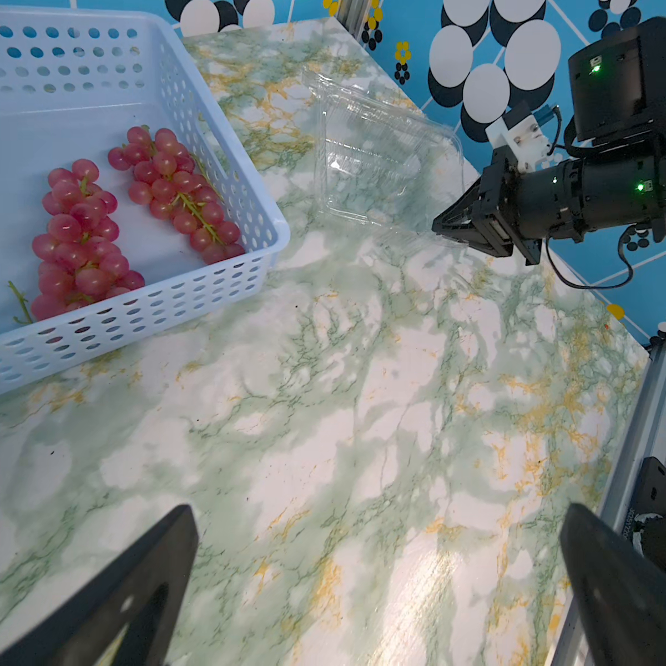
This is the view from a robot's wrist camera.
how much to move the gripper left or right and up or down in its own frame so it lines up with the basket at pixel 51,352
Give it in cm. 20.5 cm left, then 4.1 cm down
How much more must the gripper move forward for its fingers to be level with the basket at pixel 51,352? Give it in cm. 14.0 cm
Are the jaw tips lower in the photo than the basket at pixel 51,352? yes
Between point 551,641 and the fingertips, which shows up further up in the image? the fingertips
